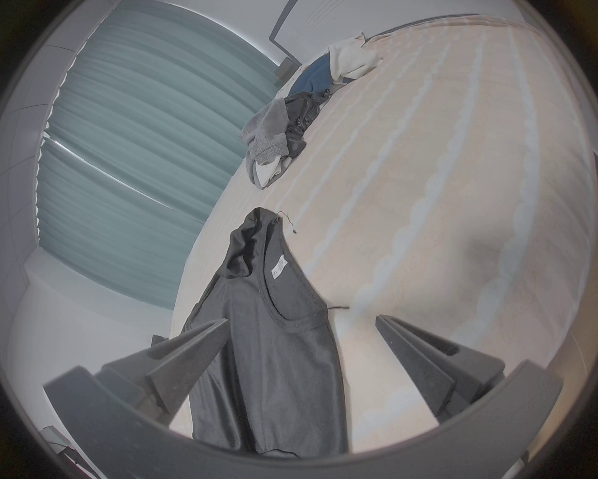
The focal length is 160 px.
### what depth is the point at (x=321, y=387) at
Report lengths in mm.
106 millimeters.

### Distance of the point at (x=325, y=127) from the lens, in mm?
310 millimeters.

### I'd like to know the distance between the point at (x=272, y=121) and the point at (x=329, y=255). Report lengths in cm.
36.0 centimeters.

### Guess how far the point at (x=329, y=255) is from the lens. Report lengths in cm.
17.2 centimeters.

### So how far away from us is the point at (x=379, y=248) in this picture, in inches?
5.2 inches.

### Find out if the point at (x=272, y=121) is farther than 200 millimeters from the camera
Yep.

